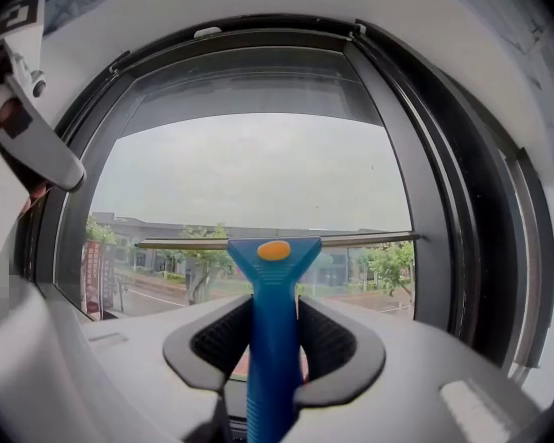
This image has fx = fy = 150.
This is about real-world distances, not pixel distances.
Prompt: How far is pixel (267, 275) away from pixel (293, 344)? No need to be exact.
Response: 2 in

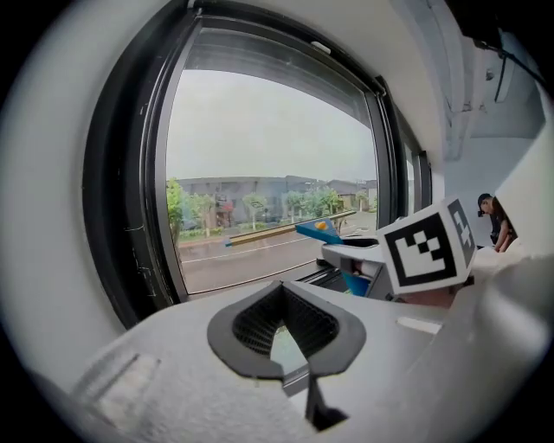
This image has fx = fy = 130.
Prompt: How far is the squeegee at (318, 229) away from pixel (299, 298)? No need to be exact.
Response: 6 in

